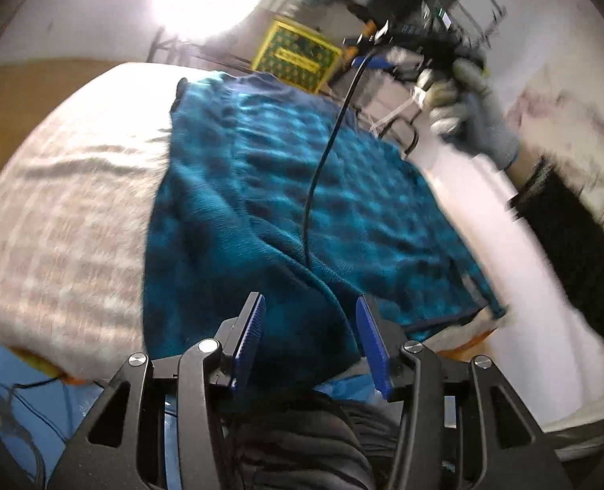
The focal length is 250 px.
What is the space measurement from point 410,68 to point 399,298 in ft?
0.909

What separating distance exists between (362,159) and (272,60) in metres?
0.750

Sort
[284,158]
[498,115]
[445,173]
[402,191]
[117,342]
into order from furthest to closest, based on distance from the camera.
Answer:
1. [445,173]
2. [402,191]
3. [284,158]
4. [498,115]
5. [117,342]

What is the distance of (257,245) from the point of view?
174 millimetres

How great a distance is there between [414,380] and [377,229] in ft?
0.970

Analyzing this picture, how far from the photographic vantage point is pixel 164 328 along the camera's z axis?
0.150m

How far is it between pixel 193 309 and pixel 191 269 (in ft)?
0.106

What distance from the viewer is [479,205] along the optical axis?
1179 millimetres

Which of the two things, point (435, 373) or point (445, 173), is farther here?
point (445, 173)

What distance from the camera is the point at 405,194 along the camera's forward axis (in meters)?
0.484

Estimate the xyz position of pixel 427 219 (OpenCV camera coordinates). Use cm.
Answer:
(26.0, -5.3, 45.9)

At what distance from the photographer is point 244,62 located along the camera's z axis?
89.0 cm

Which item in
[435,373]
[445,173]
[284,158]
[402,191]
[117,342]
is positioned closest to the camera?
[435,373]

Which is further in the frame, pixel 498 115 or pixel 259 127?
pixel 259 127

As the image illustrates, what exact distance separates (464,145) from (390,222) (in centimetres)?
17.6

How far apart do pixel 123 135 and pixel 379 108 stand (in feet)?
5.384

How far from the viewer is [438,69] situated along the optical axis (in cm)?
20.0

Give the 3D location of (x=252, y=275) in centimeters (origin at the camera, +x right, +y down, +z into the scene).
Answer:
(-3.4, 2.1, 16.9)

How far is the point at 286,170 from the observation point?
1.067ft

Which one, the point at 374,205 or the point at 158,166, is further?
the point at 374,205

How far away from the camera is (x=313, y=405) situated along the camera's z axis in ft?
0.647

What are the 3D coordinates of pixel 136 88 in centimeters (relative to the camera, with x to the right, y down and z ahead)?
(-32.7, -30.4, 32.4)

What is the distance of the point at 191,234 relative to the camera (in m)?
0.187
